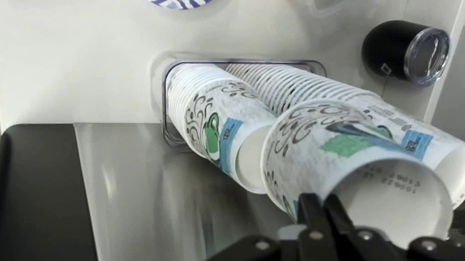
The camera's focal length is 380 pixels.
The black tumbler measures 8.4 centimeters across.
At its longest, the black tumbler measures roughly 12.8 centimeters.
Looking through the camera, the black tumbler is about 57.0 centimeters away.
